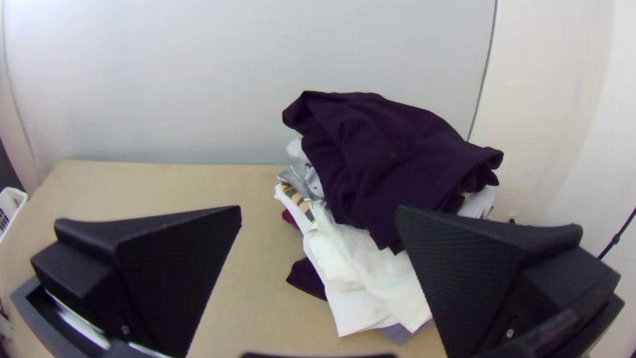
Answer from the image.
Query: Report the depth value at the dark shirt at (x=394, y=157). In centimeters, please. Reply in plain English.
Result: Maybe 25.4 cm.
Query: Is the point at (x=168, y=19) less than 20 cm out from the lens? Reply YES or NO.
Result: NO
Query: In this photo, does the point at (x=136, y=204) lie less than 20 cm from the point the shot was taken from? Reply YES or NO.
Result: NO
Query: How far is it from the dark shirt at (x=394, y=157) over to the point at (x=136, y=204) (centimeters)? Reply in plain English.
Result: My estimate is 57.0 cm.
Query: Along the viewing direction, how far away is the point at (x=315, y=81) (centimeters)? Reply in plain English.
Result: Roughly 54.6 cm from the viewpoint.
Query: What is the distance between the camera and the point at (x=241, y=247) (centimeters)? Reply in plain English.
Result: Somewhere near 42.8 cm.
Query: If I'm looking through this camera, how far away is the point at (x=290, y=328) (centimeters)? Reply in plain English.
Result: Around 31.7 cm.
